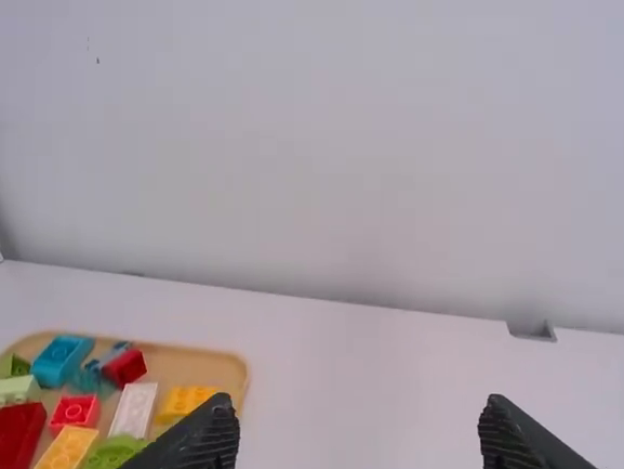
How far forward along the gripper's axis does the red block located at [74, 411] sit relative to the gripper's fingertips?
About 8.9 inches.
How far forward is the white block located at [133, 411], measured from the fingertips along where the gripper points?
About 9.3 inches.
distance left right from fingers to the white block located at [133, 411]?
8.6 inches to the left.
